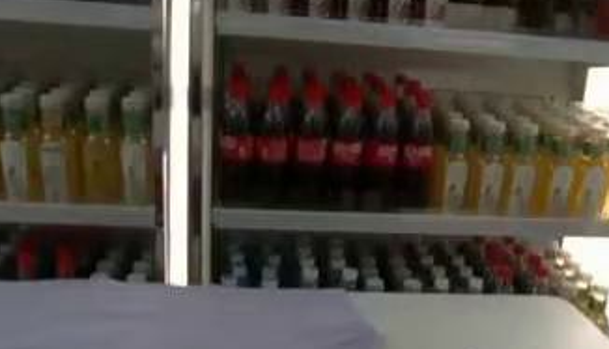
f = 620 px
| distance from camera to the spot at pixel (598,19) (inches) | 48.2 |
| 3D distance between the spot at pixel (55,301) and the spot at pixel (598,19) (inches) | 43.7 |
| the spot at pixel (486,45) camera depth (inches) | 46.3 |
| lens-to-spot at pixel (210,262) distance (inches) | 46.0 |
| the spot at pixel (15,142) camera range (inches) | 45.6 |
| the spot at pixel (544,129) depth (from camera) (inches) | 48.9 |
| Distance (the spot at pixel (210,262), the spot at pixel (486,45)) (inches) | 25.9 |
